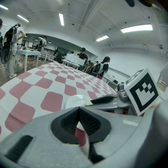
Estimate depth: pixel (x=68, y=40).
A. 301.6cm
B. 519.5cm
A. 301.6cm
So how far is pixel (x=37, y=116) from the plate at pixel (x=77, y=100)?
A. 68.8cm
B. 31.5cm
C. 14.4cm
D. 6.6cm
C. 14.4cm
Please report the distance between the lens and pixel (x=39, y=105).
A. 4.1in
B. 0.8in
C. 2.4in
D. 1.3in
A. 4.1in
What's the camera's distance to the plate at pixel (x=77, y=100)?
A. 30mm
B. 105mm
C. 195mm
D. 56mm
C. 195mm
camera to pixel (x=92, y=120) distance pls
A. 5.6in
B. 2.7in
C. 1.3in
B. 2.7in
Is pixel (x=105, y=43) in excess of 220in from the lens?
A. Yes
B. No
B. No
